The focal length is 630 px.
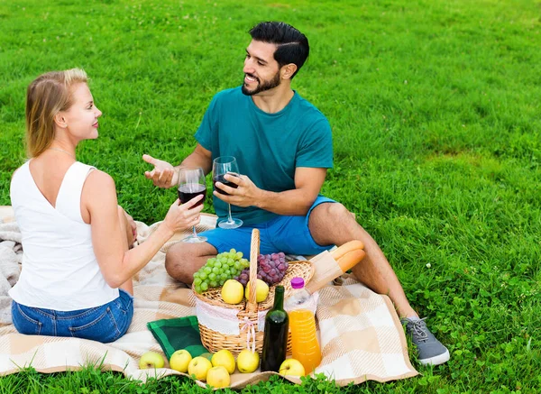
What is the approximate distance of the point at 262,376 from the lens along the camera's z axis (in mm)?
3566

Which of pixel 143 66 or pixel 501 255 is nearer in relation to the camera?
pixel 501 255

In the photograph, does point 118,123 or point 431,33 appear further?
point 431,33

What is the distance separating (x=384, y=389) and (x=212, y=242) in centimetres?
169

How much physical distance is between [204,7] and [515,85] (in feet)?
19.8

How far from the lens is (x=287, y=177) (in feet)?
15.4

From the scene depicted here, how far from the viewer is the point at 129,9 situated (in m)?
11.4

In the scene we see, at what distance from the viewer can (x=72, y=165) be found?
341cm

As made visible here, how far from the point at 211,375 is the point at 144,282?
1455 millimetres

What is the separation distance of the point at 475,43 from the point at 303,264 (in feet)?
23.7

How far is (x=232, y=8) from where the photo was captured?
11781 millimetres

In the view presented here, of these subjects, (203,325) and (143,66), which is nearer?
(203,325)

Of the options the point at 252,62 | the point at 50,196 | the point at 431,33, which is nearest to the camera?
the point at 50,196

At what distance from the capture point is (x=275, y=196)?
434 centimetres

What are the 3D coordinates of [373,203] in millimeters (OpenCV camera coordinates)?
(943, 58, 5738)

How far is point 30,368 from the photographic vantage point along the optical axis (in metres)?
3.48

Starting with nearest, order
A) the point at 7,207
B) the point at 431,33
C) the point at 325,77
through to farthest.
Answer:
1. the point at 7,207
2. the point at 325,77
3. the point at 431,33

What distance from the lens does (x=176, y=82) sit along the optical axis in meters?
8.44

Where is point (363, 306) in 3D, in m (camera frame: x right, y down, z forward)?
(0.62, 0.73, 4.19)

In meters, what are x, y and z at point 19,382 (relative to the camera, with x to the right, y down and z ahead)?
(-1.38, 1.02, 3.44)

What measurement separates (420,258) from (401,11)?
8.08 metres

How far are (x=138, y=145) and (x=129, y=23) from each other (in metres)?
4.49

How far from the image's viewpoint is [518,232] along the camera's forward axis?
5.10 meters
